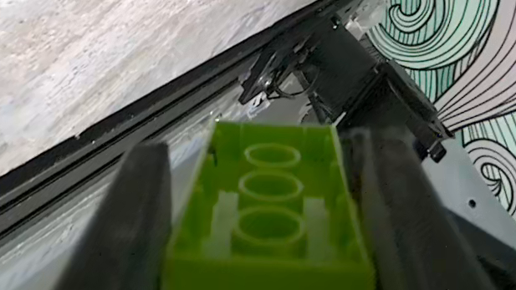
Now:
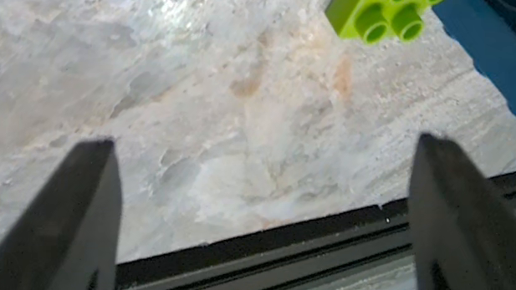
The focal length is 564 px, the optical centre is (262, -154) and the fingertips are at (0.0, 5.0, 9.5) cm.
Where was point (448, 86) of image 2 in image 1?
[107, 16]
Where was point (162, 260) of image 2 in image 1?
out of view
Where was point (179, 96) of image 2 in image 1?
out of view
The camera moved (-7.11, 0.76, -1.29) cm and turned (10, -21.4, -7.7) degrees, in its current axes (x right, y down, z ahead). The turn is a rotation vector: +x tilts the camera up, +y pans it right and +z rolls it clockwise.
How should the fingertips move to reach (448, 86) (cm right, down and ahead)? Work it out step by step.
Match in image 1: (107, 16)
Lens distortion: small
With the camera's turn undone = (107, 16) rotated by (-10, 21.4, 7.7) degrees = (290, 113)
Parallax in x = 290 - 448 = -158 px
Pixels from centre = 290 - 262 = 28 px
Depth = (focal length × move right - pixels from centre × move ahead) / parallax = (564 × (-7.11) - 28 × (-1.29)) / (-158) = (-4010.04 - (-36.12)) / (-158) = -3973.92 / (-158) = 25.2 cm
Right of the camera ≈ 8.3 cm
Down from the camera ≈ 10.0 cm
Offset = (right, down, depth) - fingertips = (8.3, 10.0, 25.2) - (0.0, 5.0, 9.5) = (8.3, 5.0, 15.7) cm
Is that point where the fingertips would close? no
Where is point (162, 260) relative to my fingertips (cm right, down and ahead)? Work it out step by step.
Match in image 1: out of view, so can't triangulate
Depth ≈ 23.0 cm
Right of the camera ≈ -4.1 cm
Down from the camera ≈ 15.8 cm
Offset = (right, down, depth) - fingertips = (-4.1, 15.8, 23.0) - (0.0, 5.0, 9.5) = (-4.1, 10.8, 13.5) cm
Is that point where the fingertips would close? no
